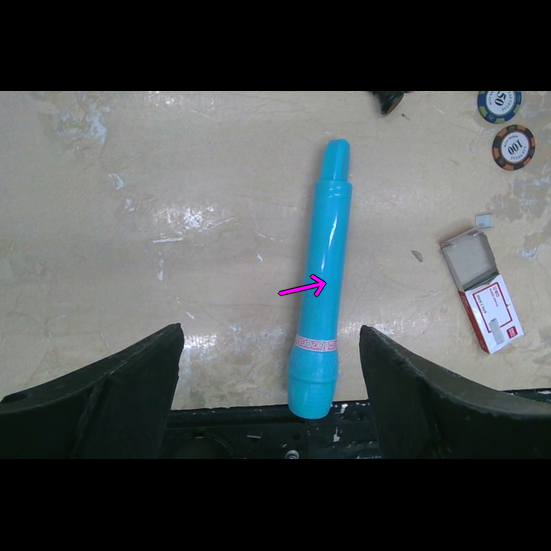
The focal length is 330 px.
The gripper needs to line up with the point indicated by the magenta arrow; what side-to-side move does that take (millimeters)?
36 millimeters right.
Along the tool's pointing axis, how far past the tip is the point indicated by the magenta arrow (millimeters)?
96 millimeters.
